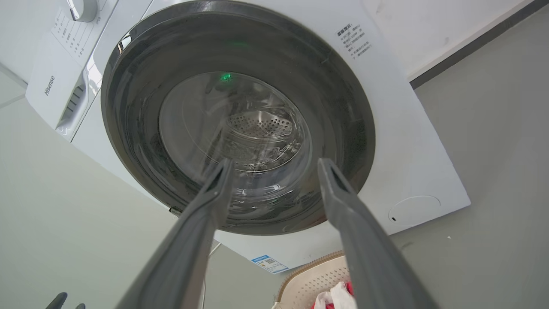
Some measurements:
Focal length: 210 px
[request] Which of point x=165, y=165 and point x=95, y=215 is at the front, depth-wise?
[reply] point x=165, y=165
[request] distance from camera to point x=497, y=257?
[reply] 39.3 centimetres
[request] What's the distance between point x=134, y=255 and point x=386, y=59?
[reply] 154.5 centimetres
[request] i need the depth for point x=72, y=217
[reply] 106.4 centimetres
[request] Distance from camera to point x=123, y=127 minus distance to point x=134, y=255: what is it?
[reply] -82.4 centimetres
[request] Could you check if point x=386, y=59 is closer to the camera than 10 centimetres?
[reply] no
